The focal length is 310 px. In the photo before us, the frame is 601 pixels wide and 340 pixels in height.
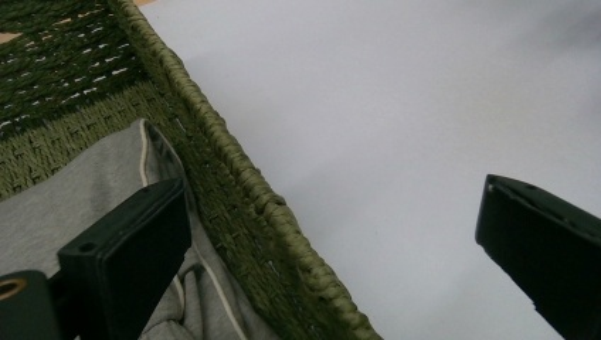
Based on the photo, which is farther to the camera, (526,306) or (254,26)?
(254,26)

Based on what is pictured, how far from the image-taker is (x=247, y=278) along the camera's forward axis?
7.55 inches

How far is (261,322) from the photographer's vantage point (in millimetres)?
164

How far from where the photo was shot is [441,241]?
21.4 centimetres

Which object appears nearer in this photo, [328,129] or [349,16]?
[328,129]

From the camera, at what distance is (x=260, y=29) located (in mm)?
331

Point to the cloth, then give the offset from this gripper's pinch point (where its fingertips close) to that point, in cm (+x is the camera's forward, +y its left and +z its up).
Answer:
(78,191), offset (7.1, 14.4, -0.6)

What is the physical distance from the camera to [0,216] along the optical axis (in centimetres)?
18.8

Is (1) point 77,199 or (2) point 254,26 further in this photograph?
(2) point 254,26

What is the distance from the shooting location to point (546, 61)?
31.2cm

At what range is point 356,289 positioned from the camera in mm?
197

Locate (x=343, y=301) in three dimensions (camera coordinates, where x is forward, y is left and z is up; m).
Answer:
(0.081, -0.011, -0.034)

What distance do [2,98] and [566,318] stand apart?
33.4cm

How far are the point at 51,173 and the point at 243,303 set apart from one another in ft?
0.581

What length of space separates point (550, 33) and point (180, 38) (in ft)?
1.317

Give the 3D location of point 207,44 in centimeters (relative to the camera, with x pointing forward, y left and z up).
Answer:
(31.6, 9.6, 13.0)

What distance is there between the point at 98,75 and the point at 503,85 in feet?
1.210

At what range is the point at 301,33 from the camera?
32.8 centimetres
